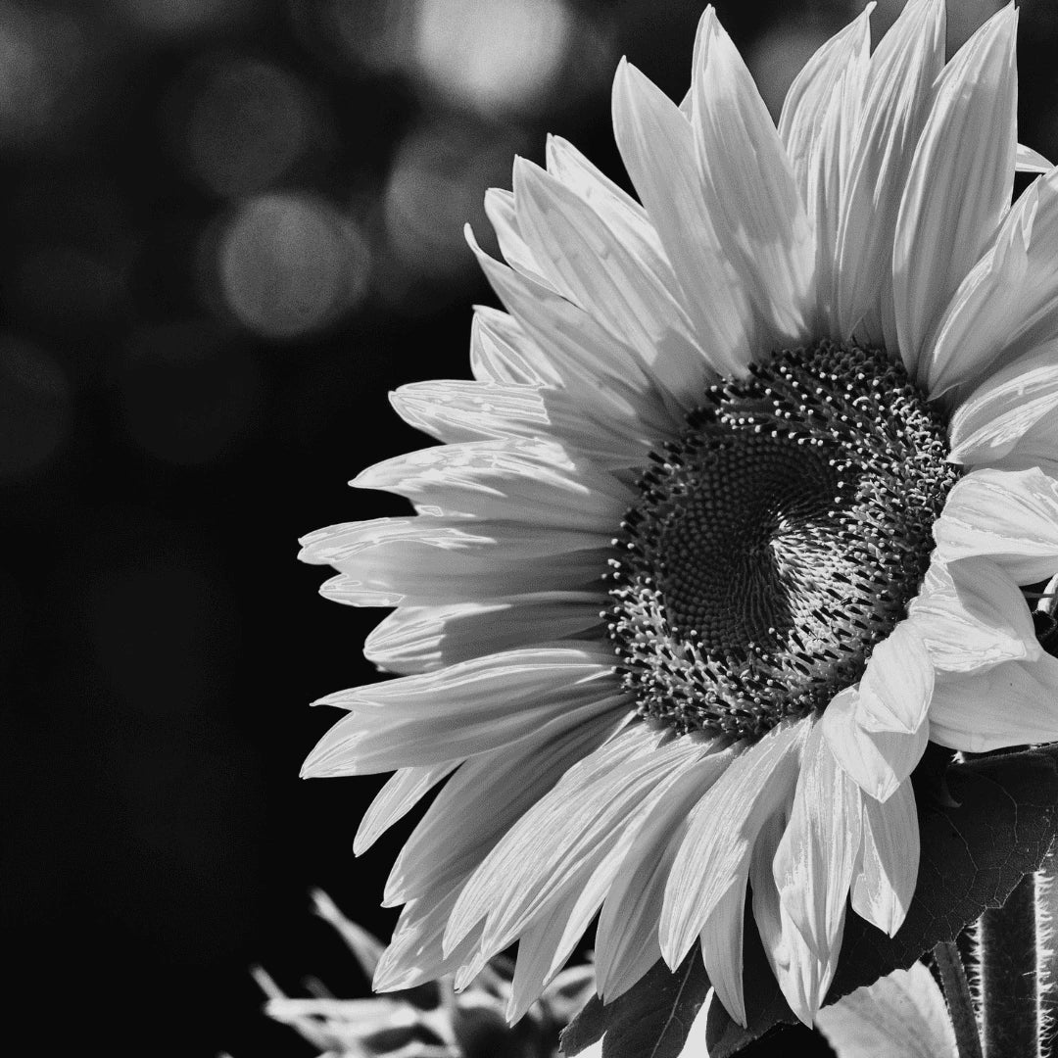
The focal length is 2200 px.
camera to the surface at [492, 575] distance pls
17.4 inches.
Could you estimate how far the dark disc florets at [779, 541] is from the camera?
17.3 inches.
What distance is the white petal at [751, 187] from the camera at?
16.1 inches.
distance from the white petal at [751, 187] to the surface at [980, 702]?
4.4 inches.
